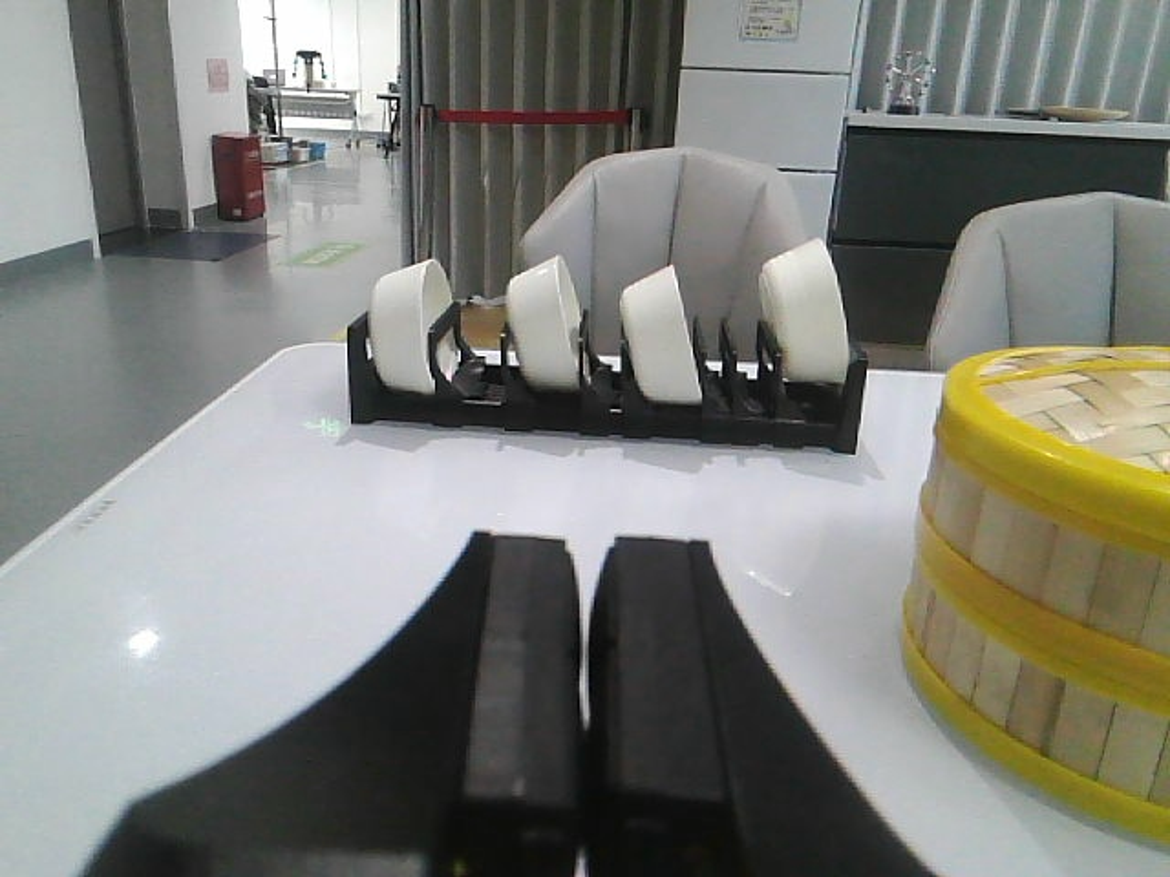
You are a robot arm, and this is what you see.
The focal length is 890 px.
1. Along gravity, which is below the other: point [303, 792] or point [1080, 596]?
Point [1080, 596]
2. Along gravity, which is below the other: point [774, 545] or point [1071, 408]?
Point [774, 545]
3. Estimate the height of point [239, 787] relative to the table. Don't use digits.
Twenty-two centimetres
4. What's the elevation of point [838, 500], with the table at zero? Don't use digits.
Zero centimetres
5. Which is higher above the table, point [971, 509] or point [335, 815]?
Point [335, 815]
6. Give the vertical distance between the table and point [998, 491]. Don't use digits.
Twelve centimetres
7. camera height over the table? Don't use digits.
Twenty-seven centimetres
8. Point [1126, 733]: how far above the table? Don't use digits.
Four centimetres
